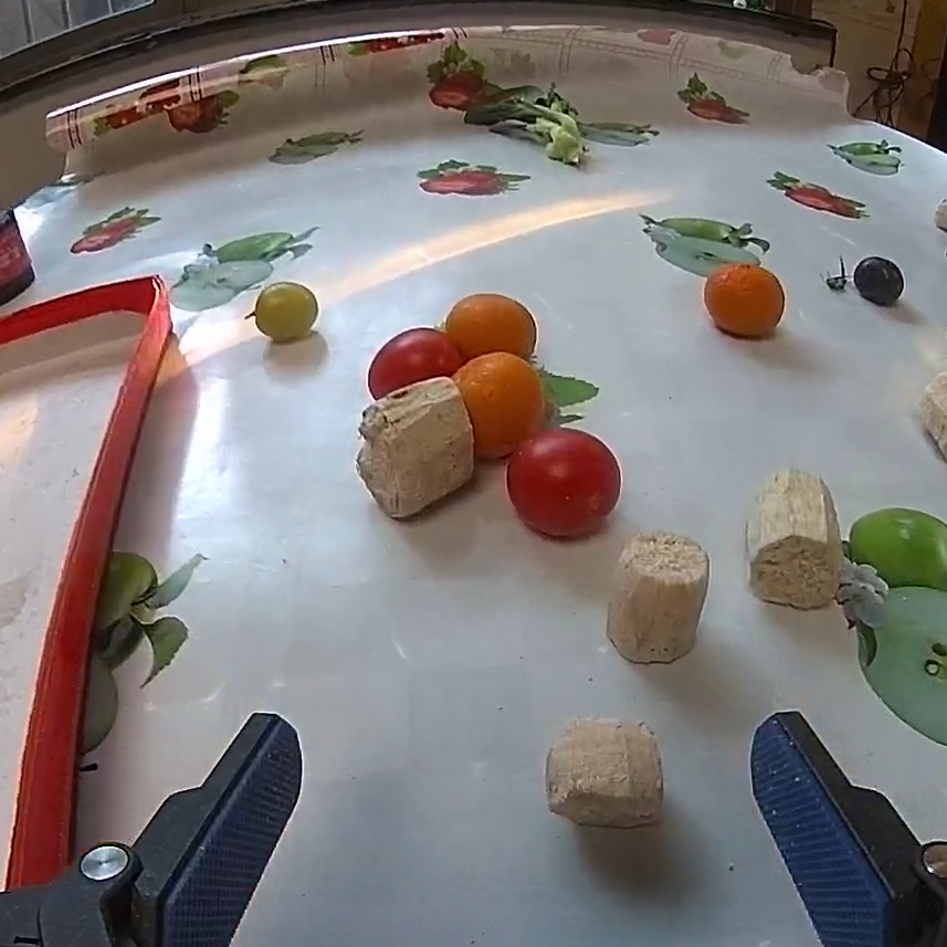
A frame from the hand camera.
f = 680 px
**In a horizontally flipped print of this photo, which half, left or right, should you tell a friend to check for the yellow-green tomato at (x=285, y=308)?**
right

**Which direction, right or left in the image, do you nudge the tan cork-like block at (x=414, y=445) to move it nearer the small tan block at (x=606, y=769)?**
right

**If a photographer sorted just the yellow-green tomato at (x=285, y=308) and the small tan block at (x=606, y=769) into near and far layers, would the yellow-green tomato at (x=285, y=308) go in the foreground or the background?**
the background

**If a tape measure were stretched from the tan cork-like block at (x=414, y=445) to the small tan block at (x=606, y=769), which way would it unroll in the image, right or left?**
right

**In a camera coordinate system whose z axis points into the scene, would the yellow-green tomato at (x=285, y=308) sit at a higher z than the small tan block at (x=606, y=769)?**
yes

